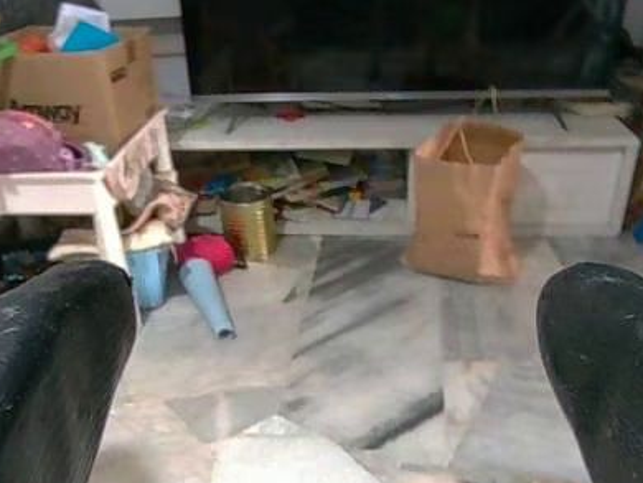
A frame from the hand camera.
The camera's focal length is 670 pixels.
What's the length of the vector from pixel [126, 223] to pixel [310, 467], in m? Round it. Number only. 0.7
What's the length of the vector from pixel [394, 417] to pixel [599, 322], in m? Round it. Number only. 1.2
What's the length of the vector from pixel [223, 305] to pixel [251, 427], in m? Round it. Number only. 0.4
